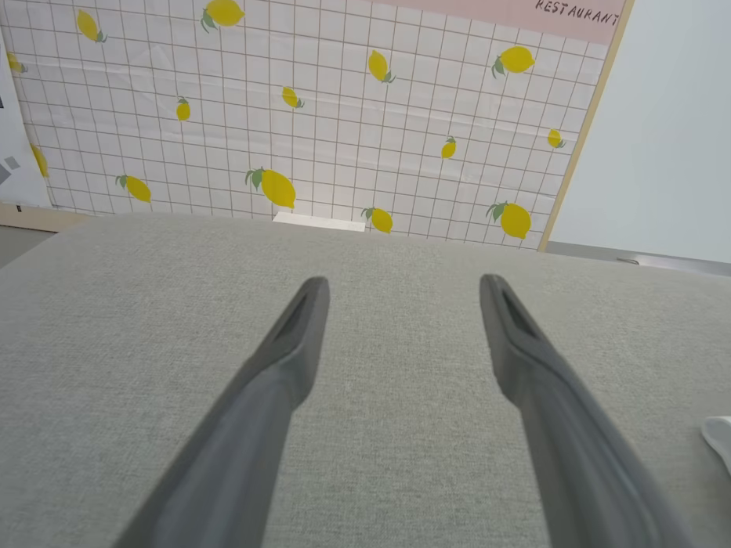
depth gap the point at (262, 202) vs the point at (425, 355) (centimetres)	67.7
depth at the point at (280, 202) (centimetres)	93.3
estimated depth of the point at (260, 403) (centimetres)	7.3
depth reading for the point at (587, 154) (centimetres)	95.6
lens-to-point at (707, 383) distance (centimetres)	26.0
